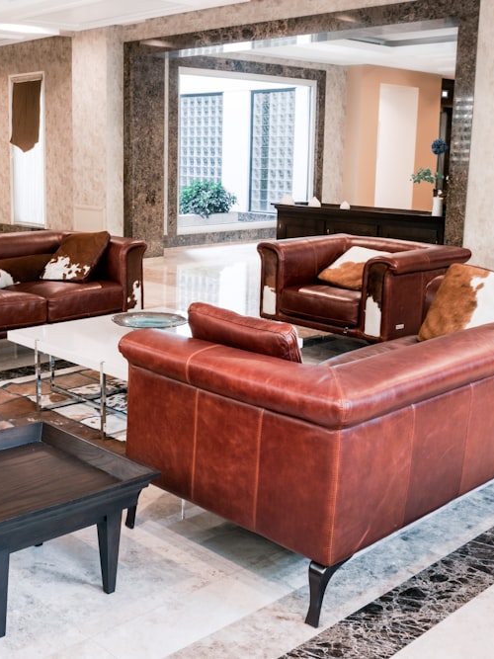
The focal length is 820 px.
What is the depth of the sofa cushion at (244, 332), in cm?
275.2
